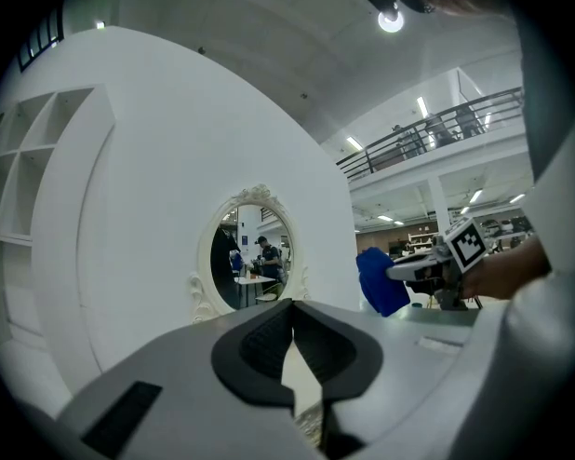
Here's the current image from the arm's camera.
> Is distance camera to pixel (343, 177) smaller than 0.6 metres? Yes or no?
no
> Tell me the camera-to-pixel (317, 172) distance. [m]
roughly 1.117 metres
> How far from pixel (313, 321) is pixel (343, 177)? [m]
roughly 1.618 metres
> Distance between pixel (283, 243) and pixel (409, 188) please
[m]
roughly 3.266 metres
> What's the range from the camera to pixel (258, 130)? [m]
roughly 0.815 metres
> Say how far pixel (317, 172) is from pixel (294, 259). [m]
roughly 0.751 metres
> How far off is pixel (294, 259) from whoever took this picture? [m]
roughly 0.821 metres
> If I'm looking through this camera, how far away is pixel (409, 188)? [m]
roughly 2.413 metres
